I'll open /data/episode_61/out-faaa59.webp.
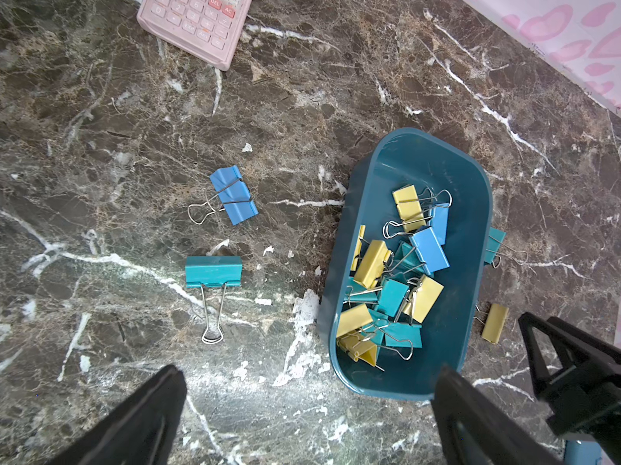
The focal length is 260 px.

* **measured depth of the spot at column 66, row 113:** 0.216 m
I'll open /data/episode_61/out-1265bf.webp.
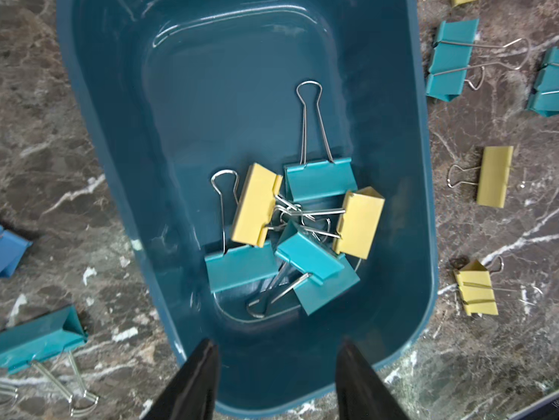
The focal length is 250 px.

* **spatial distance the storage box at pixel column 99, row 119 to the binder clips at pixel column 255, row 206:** 0.095 m
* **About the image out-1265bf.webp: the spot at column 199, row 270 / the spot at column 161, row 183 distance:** 0.064 m
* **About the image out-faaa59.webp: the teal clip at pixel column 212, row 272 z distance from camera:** 0.245 m
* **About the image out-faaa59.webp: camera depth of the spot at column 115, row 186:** 0.229 m
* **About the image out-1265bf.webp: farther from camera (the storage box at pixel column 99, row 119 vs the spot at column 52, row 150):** The spot at column 52, row 150
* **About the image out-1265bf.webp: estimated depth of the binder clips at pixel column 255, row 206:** 0.172 m
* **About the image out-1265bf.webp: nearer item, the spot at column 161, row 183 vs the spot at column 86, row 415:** The spot at column 161, row 183
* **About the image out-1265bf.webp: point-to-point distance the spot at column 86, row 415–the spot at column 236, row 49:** 0.279 m
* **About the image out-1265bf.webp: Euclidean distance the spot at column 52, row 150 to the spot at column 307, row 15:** 0.186 m
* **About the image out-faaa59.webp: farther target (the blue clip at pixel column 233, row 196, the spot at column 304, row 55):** The spot at column 304, row 55
